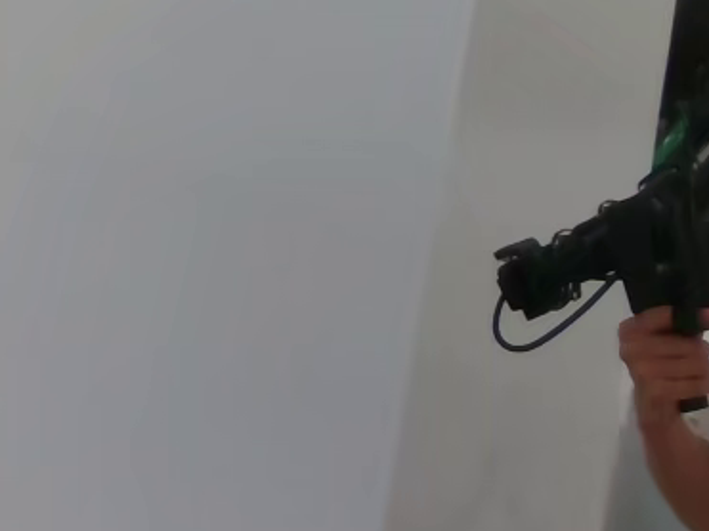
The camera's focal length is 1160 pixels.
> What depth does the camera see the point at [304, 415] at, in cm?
83.3 cm
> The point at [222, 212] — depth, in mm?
870 mm
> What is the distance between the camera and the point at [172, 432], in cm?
81.9 cm
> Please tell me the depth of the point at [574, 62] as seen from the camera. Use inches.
80.1 in
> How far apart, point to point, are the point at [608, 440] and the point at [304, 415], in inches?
40.5 in
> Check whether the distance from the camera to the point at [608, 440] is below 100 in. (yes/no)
yes
